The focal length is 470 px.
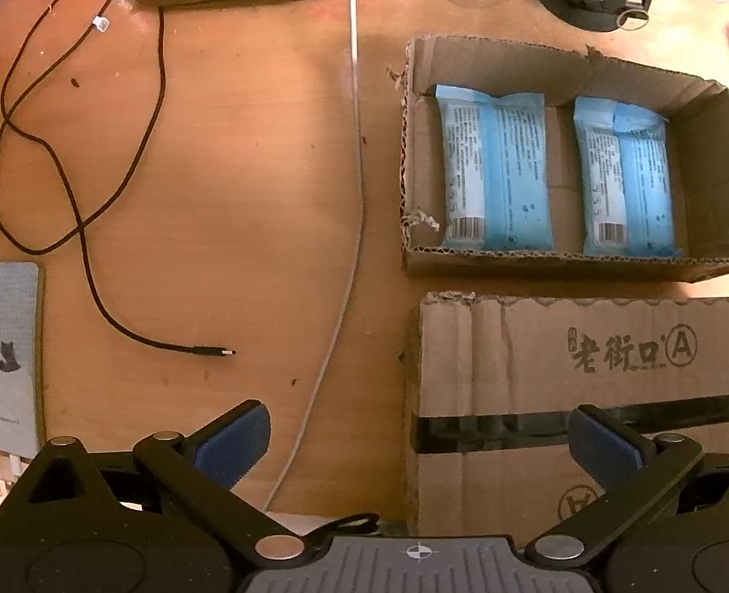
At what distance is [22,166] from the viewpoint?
0.325 m

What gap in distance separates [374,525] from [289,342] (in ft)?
0.437

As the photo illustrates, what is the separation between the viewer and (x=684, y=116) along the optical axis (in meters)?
0.277

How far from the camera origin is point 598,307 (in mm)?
213

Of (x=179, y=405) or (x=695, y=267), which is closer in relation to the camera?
(x=695, y=267)

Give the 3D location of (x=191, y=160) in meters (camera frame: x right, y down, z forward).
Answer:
(-0.127, -0.097, 0.317)

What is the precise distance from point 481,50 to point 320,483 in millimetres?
289

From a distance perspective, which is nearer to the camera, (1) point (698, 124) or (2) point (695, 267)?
(2) point (695, 267)

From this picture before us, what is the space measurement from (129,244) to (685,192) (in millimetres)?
413

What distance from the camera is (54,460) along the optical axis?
0.076 metres

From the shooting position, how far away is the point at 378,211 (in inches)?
12.10

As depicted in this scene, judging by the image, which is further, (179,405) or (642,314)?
(179,405)

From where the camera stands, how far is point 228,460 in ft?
0.367

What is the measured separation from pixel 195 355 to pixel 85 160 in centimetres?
18.4

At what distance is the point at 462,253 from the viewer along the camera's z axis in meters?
0.232

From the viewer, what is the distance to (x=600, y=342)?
21.1 cm

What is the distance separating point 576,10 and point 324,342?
1.089ft

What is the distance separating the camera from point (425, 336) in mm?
214

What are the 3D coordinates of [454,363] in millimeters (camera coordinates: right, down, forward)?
(41, 31, 213)

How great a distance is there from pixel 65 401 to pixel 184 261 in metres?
0.149

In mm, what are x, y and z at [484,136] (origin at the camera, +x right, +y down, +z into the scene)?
(73, -100, 279)

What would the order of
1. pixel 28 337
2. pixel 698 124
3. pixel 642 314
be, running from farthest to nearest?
pixel 28 337
pixel 698 124
pixel 642 314

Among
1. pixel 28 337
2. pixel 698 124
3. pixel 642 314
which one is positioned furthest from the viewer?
pixel 28 337
